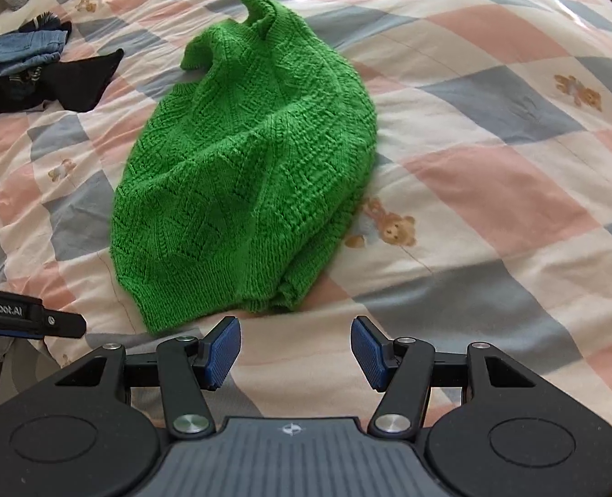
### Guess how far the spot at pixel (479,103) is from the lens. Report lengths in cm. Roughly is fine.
35 centimeters.

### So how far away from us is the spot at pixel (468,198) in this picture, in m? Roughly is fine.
0.30 meters.

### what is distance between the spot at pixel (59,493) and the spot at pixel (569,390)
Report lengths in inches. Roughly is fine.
13 inches.

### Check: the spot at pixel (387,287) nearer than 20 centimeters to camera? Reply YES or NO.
NO.

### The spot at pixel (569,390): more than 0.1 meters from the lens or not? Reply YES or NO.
YES.

